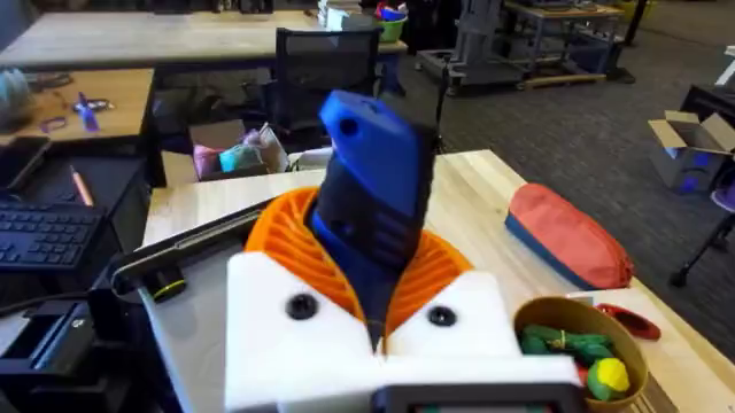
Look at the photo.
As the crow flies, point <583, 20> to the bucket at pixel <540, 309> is 4.32 meters.
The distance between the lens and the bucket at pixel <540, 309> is 0.51 meters.
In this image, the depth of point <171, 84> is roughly 2.71 meters.
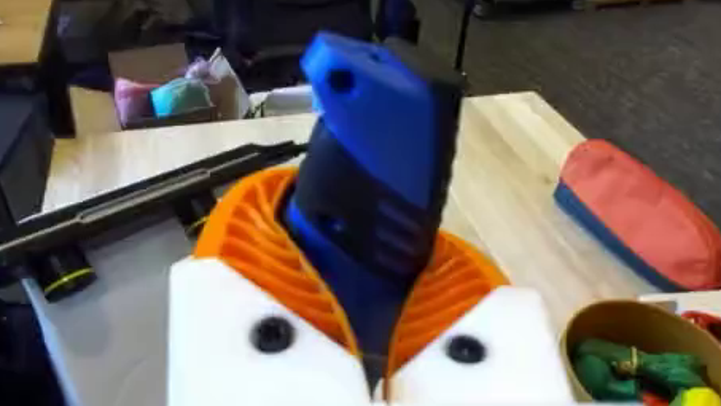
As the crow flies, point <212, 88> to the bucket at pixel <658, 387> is 0.86 meters.
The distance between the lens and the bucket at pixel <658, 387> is 0.48 meters.
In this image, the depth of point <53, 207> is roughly 0.70 meters.
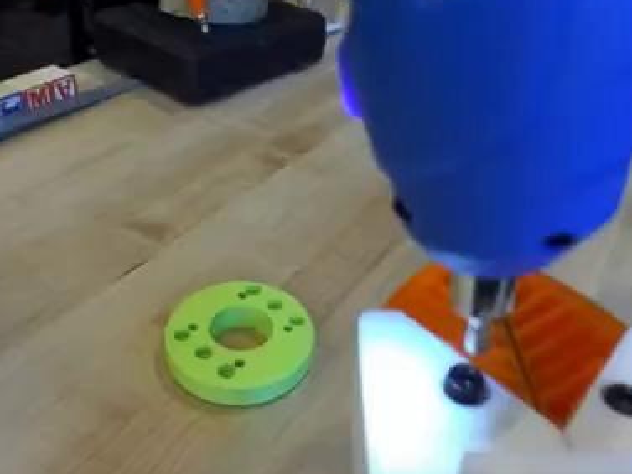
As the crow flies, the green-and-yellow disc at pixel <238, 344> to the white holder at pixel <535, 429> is 0.28 meters.
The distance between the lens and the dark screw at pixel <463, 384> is 0.11 meters.
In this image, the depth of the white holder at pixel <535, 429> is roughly 0.11 meters.
